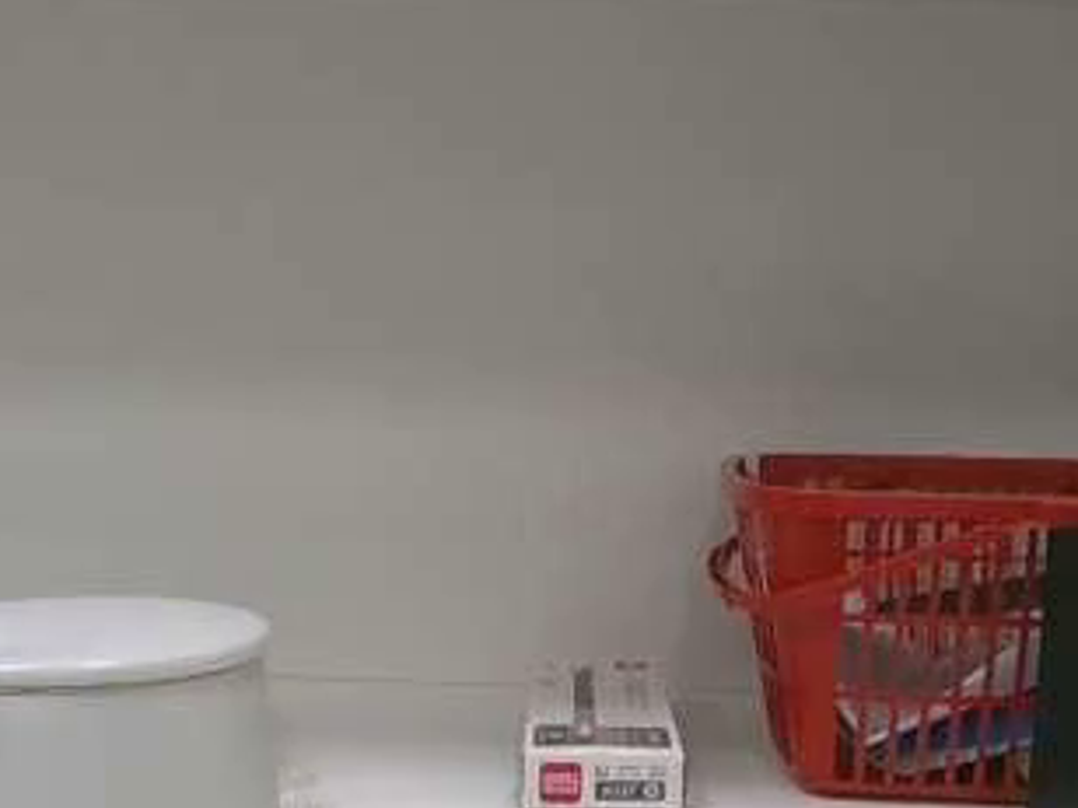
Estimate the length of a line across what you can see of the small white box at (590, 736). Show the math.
Actual size ≈ 5.7 cm
Opposite edges: (523, 736), (680, 736)
Size in pixels = 680 - 523 = 157 px
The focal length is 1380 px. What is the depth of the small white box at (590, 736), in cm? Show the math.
Depth = focal length × actual size / size in pixels = 1380 × 5.7 / 157 = 50.1 cm
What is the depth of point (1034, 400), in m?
0.646
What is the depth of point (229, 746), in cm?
30.6
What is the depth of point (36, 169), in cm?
64.1
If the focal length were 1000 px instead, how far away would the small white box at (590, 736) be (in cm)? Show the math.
Depth = focal length × actual size / size in pixels = 1000 × 5.7 / 157 = 36.3 cm
